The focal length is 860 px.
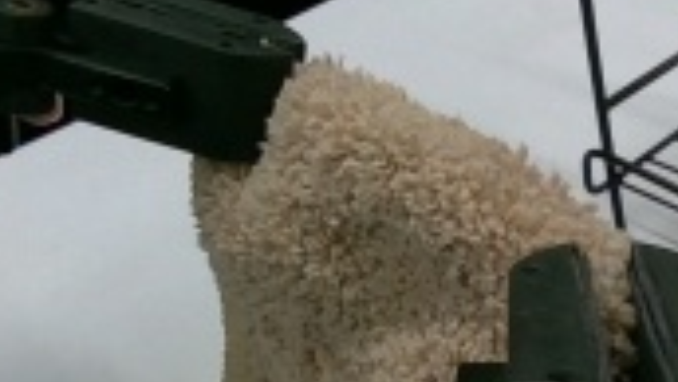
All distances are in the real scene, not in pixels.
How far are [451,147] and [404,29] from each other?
1.406ft

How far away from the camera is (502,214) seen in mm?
132

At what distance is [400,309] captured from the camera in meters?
0.158

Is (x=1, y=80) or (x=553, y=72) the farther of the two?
(x=553, y=72)

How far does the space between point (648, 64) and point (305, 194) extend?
334 millimetres

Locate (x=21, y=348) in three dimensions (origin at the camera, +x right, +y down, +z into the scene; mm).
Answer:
(-133, 69, 403)

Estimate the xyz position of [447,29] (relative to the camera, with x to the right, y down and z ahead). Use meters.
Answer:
(0.070, -0.102, 0.551)

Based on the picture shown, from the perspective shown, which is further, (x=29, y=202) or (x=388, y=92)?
(x=29, y=202)

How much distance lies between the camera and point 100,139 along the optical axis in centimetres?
55.8

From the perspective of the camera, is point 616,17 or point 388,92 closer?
point 388,92

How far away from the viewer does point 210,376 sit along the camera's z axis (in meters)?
0.349

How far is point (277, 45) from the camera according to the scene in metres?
0.179

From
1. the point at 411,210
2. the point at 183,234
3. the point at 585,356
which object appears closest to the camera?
the point at 585,356

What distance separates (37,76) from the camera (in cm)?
17.4

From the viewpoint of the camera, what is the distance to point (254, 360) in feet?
0.629

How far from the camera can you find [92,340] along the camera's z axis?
0.393 meters

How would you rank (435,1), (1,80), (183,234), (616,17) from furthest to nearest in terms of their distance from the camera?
(435,1) → (616,17) → (183,234) → (1,80)

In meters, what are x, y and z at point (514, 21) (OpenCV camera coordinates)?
(0.110, -0.106, 0.535)

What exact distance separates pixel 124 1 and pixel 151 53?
0.052 feet

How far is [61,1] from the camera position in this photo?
7.47 inches

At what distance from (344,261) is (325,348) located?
2.0 centimetres

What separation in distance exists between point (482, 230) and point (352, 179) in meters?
0.033
